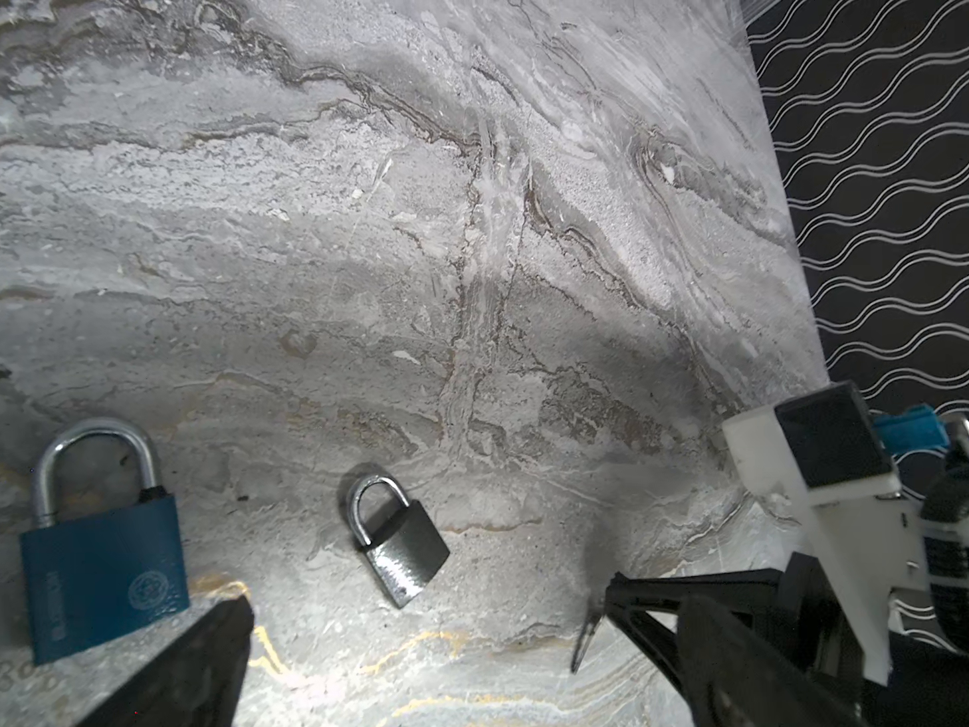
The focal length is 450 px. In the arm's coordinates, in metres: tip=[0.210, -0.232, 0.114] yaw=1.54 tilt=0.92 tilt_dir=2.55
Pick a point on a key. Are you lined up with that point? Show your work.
Key: at (590, 637)
Spot straight below the gripper: (309, 575)
Error right in the image: about 0.162 m
Error up in the image: about -0.043 m
Image right, in the arm's axes = (cos(yaw), sin(yaw)) = (cos(1.54), sin(1.54)) = (0.031, 1.000)
Image up, in the arm's axes = (-sin(yaw), cos(yaw)) = (-1.000, 0.031)
Move = error right * image right + error up * image up = 0.162 * (0.031, 1.000) + (-0.043) * (-1.000, 0.031) = (0.048, 0.161) m
Target = tip + move = (0.210, -0.232) + (0.048, 0.161) = (0.258, -0.071) m
Length of the move = sqrt(0.048^2 + 0.161^2) = 0.168 m
Lined up (within 0.02 m)? 0.168 >= 0.02, so no
